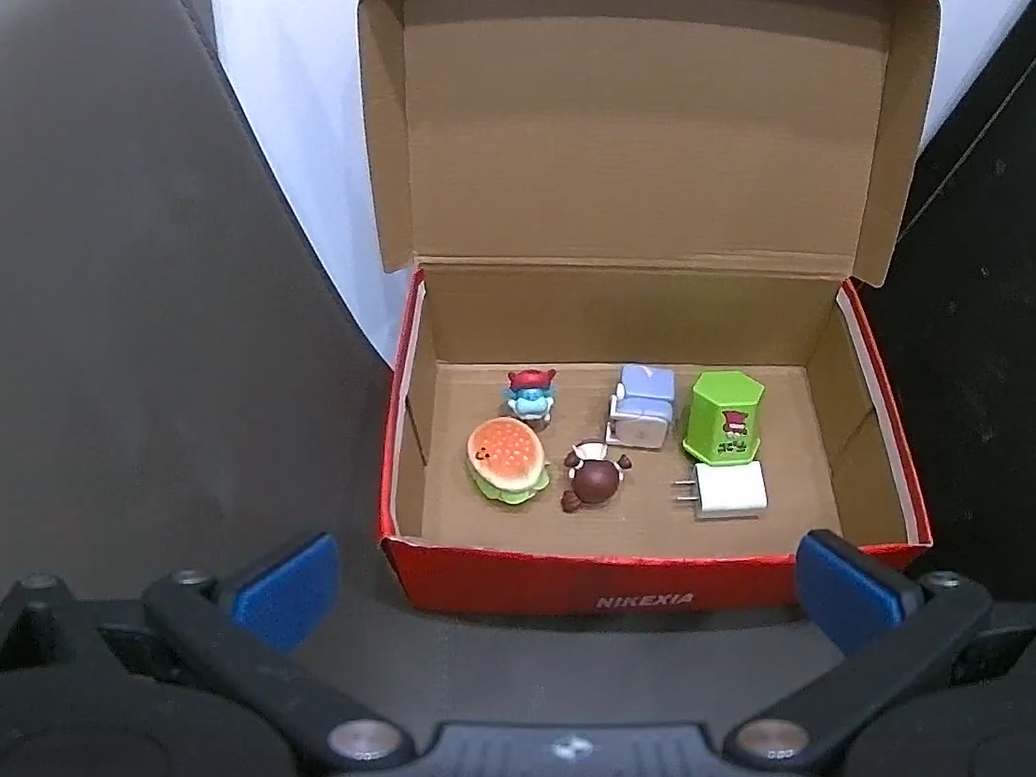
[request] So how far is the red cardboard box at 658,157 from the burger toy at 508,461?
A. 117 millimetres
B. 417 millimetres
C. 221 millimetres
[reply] C
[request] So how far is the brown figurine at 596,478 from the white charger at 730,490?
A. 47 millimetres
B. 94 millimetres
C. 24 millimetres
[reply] B
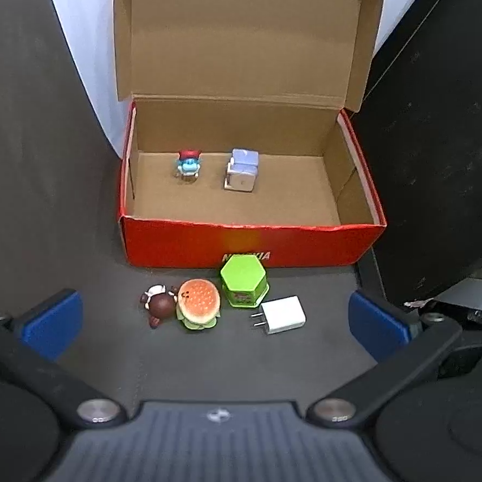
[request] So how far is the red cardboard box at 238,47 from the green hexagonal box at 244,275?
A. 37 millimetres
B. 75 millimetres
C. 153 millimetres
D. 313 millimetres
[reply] D
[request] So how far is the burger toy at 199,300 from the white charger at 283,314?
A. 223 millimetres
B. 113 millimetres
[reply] B
